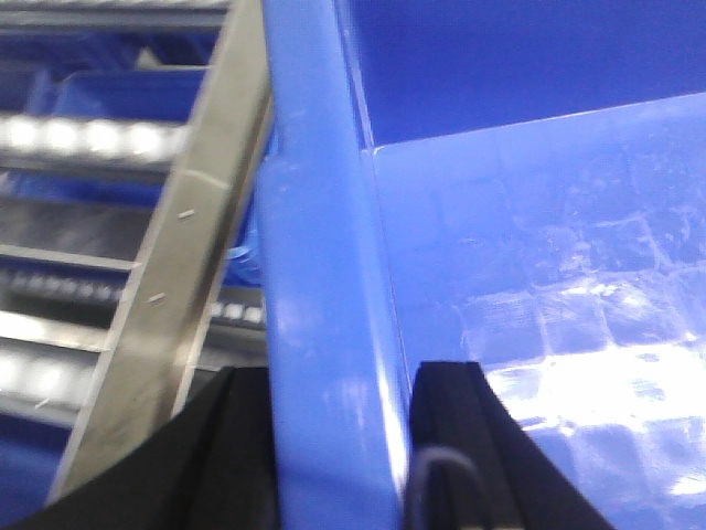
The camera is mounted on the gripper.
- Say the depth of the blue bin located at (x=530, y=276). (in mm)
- 271 millimeters
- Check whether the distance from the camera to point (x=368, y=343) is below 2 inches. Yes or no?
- No
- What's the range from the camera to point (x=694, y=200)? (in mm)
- 279 millimeters
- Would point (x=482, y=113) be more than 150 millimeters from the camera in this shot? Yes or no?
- Yes
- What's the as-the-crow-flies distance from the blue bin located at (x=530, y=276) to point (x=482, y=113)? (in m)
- 0.089 meters
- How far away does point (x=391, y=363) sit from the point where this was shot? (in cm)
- 9.3 centimeters
